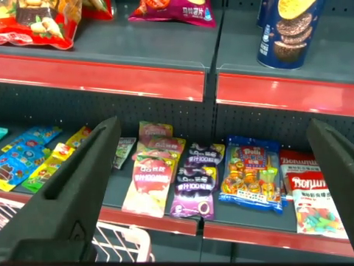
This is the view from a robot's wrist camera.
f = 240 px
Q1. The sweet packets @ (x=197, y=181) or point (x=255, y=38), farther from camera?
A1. The sweet packets @ (x=197, y=181) sits farther back.

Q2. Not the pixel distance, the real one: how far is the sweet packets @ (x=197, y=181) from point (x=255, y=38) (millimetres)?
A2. 392 millimetres or so.

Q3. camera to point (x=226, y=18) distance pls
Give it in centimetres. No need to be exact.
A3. It's about 49 centimetres away.

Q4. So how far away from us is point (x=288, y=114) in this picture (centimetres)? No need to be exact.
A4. Point (x=288, y=114) sits about 68 centimetres away.

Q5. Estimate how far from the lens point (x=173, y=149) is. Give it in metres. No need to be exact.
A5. It's roughly 0.73 metres from the lens.

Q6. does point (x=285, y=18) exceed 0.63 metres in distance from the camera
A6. no

